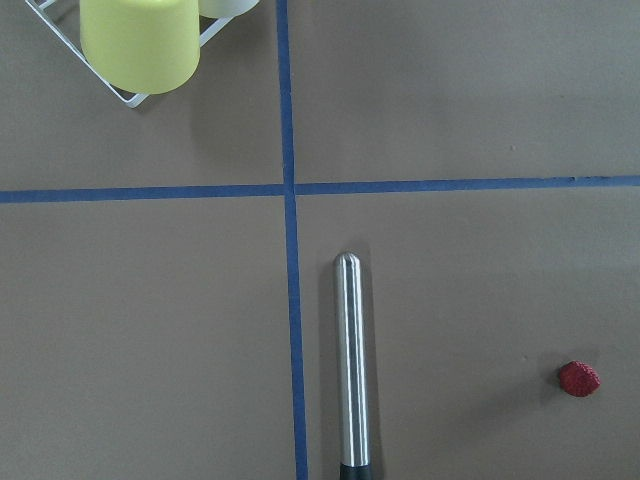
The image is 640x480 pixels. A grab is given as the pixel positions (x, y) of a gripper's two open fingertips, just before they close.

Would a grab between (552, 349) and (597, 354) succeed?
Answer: No

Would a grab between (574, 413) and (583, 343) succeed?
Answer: Yes

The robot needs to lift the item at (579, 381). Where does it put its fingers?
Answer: [[541, 399], [601, 356]]

